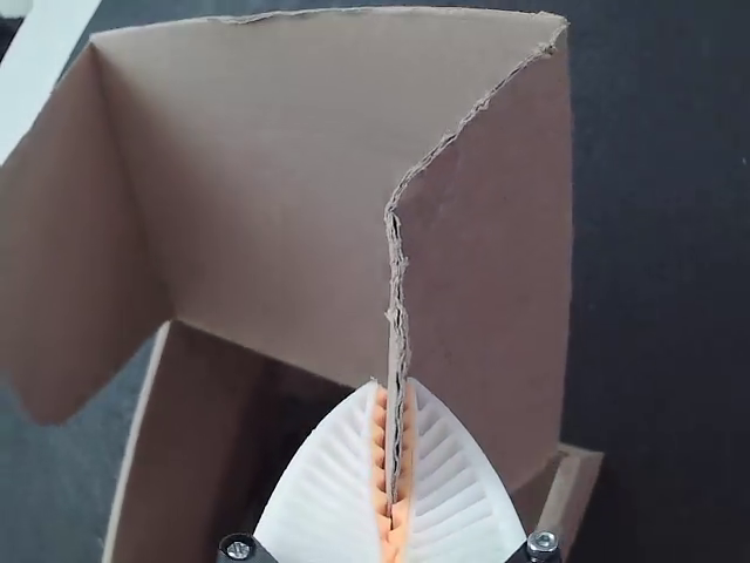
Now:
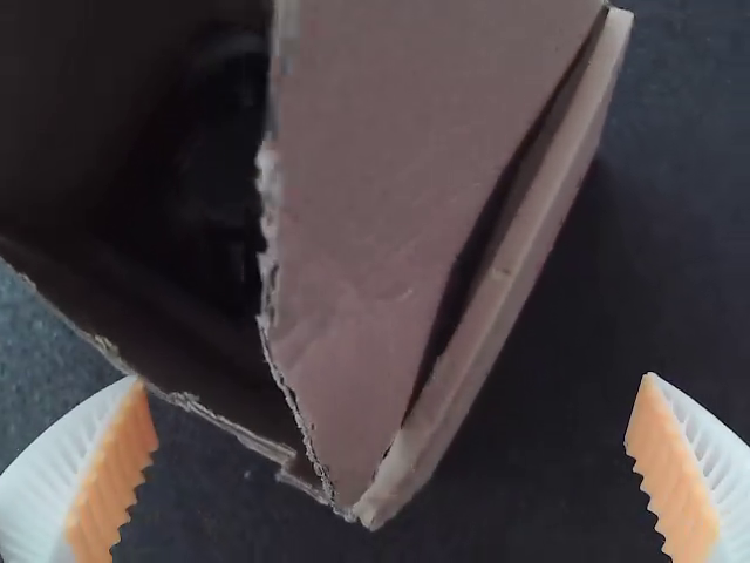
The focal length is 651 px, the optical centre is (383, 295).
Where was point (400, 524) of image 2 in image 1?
out of view
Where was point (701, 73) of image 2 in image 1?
[706, 377]
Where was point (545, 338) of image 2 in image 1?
out of view
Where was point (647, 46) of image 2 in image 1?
[656, 361]
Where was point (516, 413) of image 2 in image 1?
out of view
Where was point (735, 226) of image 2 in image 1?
[721, 521]
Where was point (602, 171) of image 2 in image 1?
[609, 497]
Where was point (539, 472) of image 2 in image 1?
out of view
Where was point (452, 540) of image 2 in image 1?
out of view
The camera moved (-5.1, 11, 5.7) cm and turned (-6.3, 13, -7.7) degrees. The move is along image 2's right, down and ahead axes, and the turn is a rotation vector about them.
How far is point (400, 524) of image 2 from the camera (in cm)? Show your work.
Same point in image 1: out of view, so can't triangulate
Depth by eye ≈ 20.6 cm
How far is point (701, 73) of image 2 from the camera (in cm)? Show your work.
Same point in image 1: (706, 377)
Lens distortion: too large to triangulate
Depth by eye ≈ 21.4 cm
